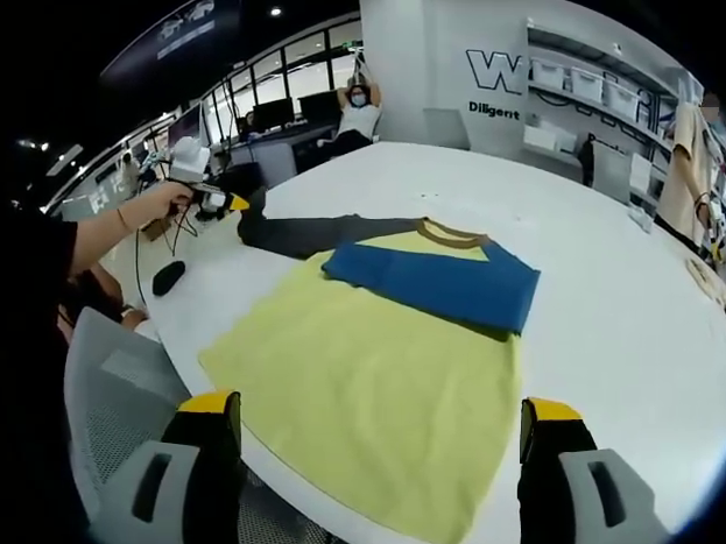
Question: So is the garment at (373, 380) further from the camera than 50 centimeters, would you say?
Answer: Nope

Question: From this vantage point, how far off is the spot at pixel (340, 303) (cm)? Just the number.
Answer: 32

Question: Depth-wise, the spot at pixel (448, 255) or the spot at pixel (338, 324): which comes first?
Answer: spot at pixel (338, 324)

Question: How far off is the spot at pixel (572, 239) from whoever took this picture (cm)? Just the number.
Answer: 38

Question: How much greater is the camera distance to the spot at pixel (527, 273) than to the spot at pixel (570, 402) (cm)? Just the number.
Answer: 15

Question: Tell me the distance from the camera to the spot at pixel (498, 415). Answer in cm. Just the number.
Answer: 18

